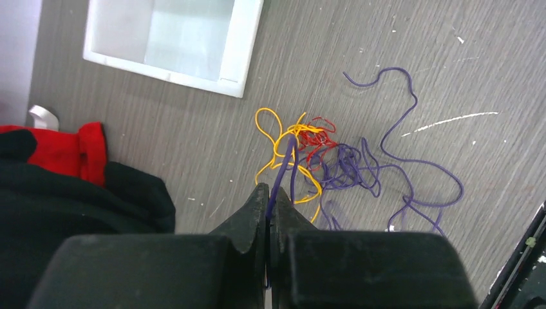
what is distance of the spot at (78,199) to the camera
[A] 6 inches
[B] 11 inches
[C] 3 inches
B
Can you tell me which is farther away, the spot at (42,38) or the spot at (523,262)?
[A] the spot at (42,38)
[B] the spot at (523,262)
A
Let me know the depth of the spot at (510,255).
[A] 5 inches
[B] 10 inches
B
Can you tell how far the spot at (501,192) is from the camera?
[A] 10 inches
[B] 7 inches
A
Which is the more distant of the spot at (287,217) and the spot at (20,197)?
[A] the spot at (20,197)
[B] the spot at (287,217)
A
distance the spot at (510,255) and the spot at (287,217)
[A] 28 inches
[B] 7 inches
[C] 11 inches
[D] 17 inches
C
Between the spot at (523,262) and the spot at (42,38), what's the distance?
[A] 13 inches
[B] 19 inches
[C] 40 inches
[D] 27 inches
D
